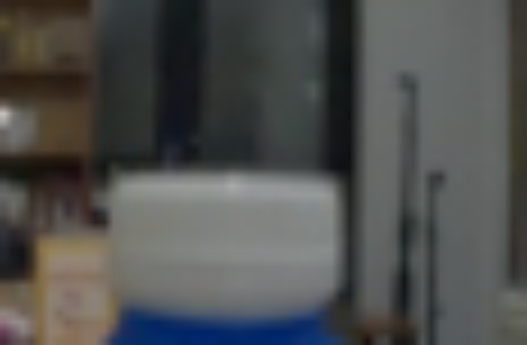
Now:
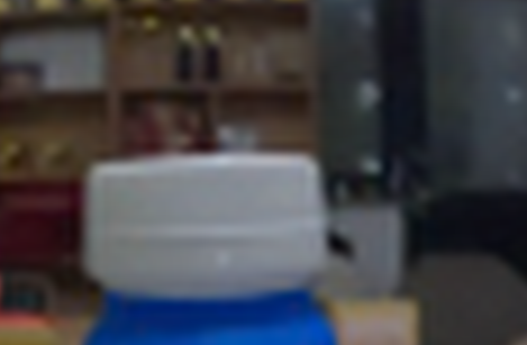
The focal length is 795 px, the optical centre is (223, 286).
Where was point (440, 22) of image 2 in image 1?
[223, 11]
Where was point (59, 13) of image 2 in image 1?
out of view
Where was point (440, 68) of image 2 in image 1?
[219, 55]
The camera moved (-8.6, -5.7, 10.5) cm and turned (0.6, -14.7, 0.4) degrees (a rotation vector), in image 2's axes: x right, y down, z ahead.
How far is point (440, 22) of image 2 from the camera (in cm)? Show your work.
Match in image 1: (223, 11)
Lens distortion: too large to triangulate
Depth ≈ 343.1 cm
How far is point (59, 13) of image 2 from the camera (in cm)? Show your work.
Match in image 1: out of view, so can't triangulate
Depth ≈ 321.9 cm
